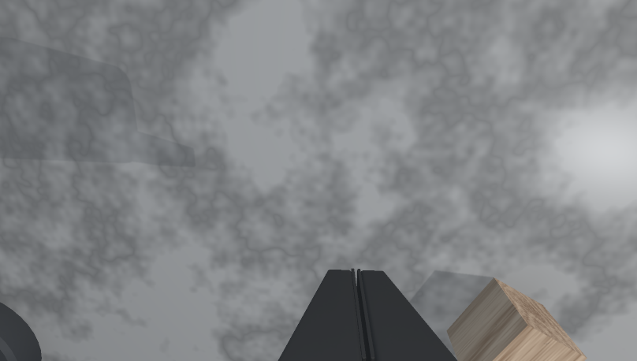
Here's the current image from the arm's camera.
| front-most of the spot at <121, 341>, the spot at <373, 162> | The spot at <373, 162> |
| range to the spot at <616, 251> | 193 mm |
| lens-to-spot at <631, 155> distance | 176 mm |
